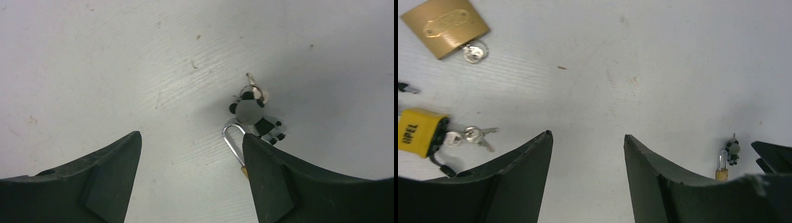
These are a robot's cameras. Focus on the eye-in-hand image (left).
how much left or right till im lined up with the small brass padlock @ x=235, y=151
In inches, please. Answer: Should be 1.8 inches to the right.
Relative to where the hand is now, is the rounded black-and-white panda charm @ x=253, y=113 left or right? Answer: Hmm, right.
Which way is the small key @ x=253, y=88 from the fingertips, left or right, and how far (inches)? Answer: Just about 2.4 inches to the right.
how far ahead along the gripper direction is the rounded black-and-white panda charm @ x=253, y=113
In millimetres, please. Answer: Approximately 39 millimetres.
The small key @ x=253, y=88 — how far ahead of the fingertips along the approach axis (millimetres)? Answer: Still 65 millimetres.
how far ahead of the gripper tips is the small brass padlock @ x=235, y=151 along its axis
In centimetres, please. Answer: 2.5 centimetres in the pointing direction.
